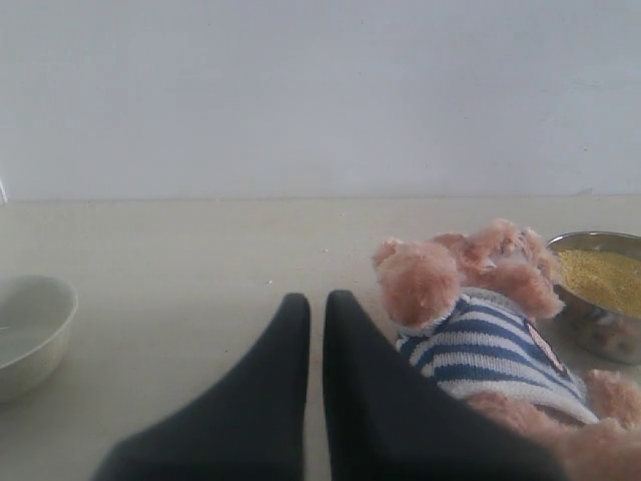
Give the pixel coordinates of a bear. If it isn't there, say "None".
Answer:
481,321
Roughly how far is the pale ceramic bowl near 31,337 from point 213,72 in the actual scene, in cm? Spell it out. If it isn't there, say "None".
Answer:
thirty-nine centimetres
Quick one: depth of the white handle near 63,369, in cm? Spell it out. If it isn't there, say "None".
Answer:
None
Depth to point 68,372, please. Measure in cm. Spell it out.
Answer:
forty-two centimetres
